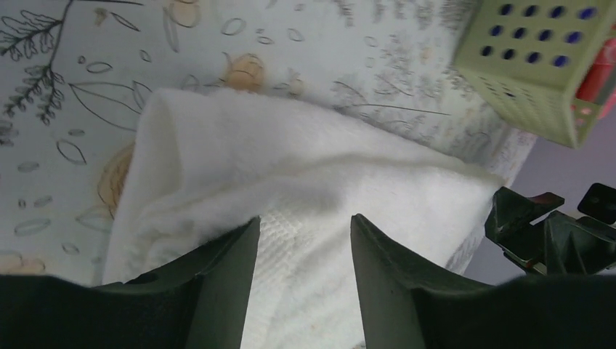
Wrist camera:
Could you estimate how far point (310, 177) is from the camera? In centimeters, please. Just the number.

16.3

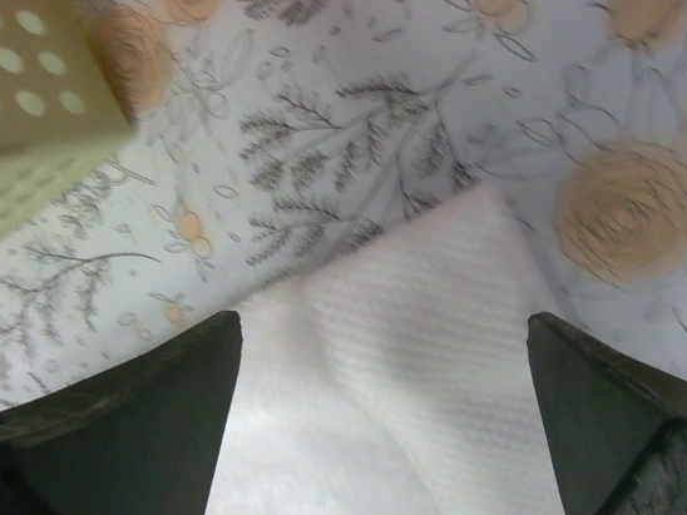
Could you estimate how far point (193, 164) is from the camera? In centimeters, please. Just the number.

20.8

